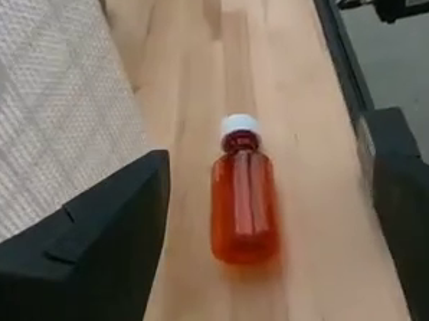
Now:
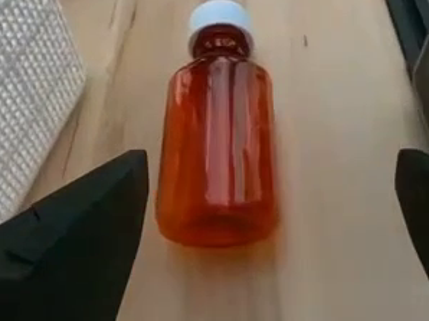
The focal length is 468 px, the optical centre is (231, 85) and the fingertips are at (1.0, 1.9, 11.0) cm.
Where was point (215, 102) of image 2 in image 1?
[239, 178]
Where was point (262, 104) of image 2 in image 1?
[267, 176]
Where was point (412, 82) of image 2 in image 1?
[357, 159]
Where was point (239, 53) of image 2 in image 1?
[252, 147]
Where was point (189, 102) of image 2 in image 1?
[224, 179]
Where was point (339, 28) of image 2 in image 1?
[316, 125]
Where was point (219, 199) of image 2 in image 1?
[245, 233]
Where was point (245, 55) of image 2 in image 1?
[256, 148]
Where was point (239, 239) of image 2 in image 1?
[259, 257]
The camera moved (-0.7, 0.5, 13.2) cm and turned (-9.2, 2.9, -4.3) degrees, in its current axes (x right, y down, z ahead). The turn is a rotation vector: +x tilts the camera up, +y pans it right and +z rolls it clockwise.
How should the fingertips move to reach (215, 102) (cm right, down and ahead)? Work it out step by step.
In image 1: (239, 178)
Lens distortion: small
With the camera's turn undone = (239, 178) rotated by (9.2, -2.9, 4.3) degrees = (211, 101)
Shift in x = 211 − 215 = -4 px, too small to triangulate
Depth by eye ≈ 17.3 cm
Right of the camera = (x − centre x) × depth / focal length = (215 − 231) × 17.3 / 468 = -0.6 cm
Down from the camera = (y − centre y) × depth / focal length = (102 − 85) × 17.3 / 468 = 0.6 cm
From the fingertips = (right, down, depth) − fingertips = (-0.6, 0.6, 17.3) − (1.0, 1.9, 11.0) = (-1.6, -1.3, 6.3) cm
Between the fingers? no
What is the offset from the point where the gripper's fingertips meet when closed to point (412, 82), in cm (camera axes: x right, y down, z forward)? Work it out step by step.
In image 1: (357, 159)
Lens distortion: small
With the camera's turn undone = (357, 159) rotated by (9.2, -2.9, 4.3) degrees = (327, 91)
Shift in x = 327 − 412 = -85 px
Pixels from centre = 327 − 231 = 96 px
Depth = (focal length × move right − pixels from centre × move ahead) / shift = (468 × (-0.7) − 96 × 13.2) / (-85) = (-327.6 − 1267.2) / (-85) = -1594.8 / (-85) = 18.8 cm
Right of the camera = (x − centre x) × depth / focal length = (412 − 231) × 18.8 / 468 = 7.3 cm
Down from the camera = (y − centre y) × depth / focal length = (82 − 85) × 18.8 / 468 = -0.1 cm
From the fingertips = (right, down, depth) − fingertips = (7.3, -0.1, 18.8) − (1.0, 1.9, 11.0) = (6.3, -2.0, 7.8) cm
Between the fingers? no
